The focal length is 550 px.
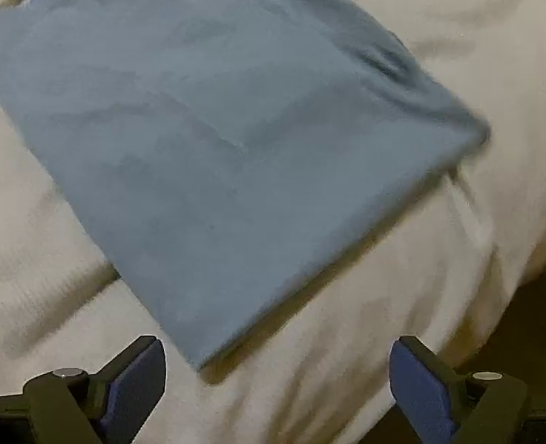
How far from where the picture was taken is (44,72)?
393 millimetres

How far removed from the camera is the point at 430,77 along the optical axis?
1.286ft

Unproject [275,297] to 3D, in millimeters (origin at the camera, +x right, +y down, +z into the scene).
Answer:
(1, 44, 320)

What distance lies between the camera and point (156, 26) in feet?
1.349

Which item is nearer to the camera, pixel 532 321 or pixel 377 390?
pixel 377 390

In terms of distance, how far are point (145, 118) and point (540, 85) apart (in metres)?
0.307

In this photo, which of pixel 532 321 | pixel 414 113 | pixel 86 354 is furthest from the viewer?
pixel 532 321

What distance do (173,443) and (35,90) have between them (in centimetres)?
27.1

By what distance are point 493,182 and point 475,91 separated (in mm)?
75

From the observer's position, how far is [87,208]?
337 millimetres

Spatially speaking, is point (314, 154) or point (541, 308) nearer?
point (314, 154)

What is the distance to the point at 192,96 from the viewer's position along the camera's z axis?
1.242 ft

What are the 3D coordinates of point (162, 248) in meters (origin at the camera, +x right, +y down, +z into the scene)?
(-0.066, 0.016, 0.329)

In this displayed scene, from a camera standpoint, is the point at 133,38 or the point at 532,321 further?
the point at 532,321

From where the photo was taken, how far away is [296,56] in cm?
39.3

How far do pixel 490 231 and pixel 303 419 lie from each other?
7.12 inches

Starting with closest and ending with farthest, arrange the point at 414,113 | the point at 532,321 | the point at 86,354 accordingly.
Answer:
the point at 86,354 → the point at 414,113 → the point at 532,321

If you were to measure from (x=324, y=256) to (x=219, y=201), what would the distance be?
0.241ft

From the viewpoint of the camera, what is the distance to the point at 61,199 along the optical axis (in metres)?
0.340

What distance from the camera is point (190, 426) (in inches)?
11.95

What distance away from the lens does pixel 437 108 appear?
1.240 ft

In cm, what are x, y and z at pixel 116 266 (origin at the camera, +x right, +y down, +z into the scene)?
(-9.4, 2.6, 32.2)

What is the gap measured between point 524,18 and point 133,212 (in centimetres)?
36.7
